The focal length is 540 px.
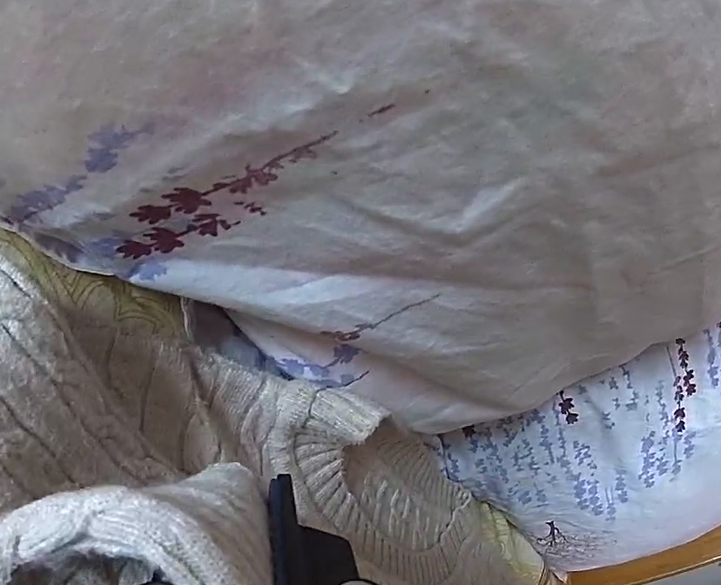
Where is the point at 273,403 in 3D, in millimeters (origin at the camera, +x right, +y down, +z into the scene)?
(-29, 37, 176)

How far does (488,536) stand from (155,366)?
0.31 metres

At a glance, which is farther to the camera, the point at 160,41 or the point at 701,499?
the point at 701,499

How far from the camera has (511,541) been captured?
16.44 inches

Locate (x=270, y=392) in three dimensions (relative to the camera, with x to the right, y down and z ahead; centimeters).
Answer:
(-3.0, 3.3, 17.6)

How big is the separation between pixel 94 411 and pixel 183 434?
37 mm

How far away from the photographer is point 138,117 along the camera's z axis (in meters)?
0.08

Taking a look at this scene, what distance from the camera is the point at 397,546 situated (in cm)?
24.8

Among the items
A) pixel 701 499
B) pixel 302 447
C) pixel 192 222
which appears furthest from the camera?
pixel 701 499

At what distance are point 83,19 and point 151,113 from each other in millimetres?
21

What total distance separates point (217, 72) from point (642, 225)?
10.0 cm

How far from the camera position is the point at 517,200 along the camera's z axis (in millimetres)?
102

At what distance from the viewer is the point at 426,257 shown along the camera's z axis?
0.12 m

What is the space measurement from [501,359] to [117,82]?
141 millimetres

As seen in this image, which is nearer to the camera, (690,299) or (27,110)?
(27,110)

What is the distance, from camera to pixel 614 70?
3.00 inches

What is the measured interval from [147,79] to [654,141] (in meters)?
0.09

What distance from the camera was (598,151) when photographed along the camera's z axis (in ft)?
0.30

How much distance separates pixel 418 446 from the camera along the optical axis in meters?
0.29

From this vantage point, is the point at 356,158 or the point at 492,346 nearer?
the point at 356,158

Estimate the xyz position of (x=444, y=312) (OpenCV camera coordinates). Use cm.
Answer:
(2.2, 0.5, 14.0)

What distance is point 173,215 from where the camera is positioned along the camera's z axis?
0.358 feet

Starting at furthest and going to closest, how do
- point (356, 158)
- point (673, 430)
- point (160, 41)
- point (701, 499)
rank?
point (701, 499) → point (673, 430) → point (356, 158) → point (160, 41)
